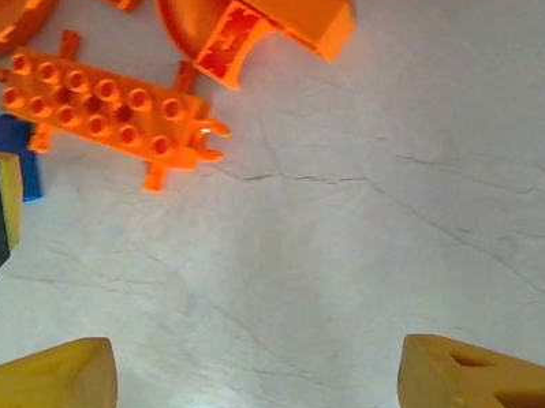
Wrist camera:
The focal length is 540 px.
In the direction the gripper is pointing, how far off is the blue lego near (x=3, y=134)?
15.8 centimeters
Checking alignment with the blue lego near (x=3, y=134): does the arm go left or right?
Left
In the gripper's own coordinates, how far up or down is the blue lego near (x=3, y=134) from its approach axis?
Down 2.4 centimeters
